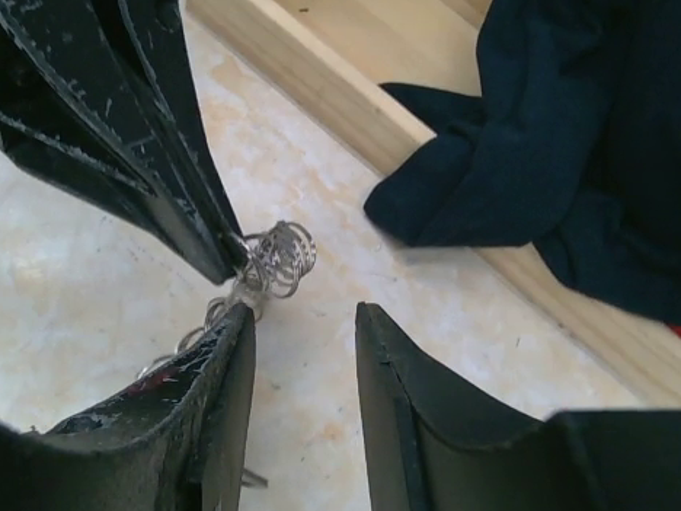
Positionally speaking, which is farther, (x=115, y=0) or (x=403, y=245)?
(x=403, y=245)

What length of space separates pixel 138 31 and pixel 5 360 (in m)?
0.217

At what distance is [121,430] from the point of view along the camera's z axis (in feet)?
0.232

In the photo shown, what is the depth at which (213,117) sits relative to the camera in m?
0.391

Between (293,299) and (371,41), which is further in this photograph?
(371,41)

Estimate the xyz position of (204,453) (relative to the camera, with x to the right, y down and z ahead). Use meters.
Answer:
(-0.021, 0.030, 0.086)

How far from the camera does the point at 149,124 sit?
143 millimetres

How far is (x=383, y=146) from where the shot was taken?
0.397m

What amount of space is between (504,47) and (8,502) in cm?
42.0

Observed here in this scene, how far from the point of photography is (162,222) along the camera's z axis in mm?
173

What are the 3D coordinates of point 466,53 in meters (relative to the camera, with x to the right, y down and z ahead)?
(0.114, -0.184, 0.514)

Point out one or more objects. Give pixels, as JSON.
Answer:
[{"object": "ring coil", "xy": [280, 255]}]

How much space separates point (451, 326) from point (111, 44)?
296 mm

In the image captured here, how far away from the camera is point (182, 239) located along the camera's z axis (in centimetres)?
17.1

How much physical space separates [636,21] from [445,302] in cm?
22.4

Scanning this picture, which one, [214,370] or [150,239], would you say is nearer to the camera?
[214,370]

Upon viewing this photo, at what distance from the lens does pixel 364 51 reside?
0.468m

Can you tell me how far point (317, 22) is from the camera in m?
0.466
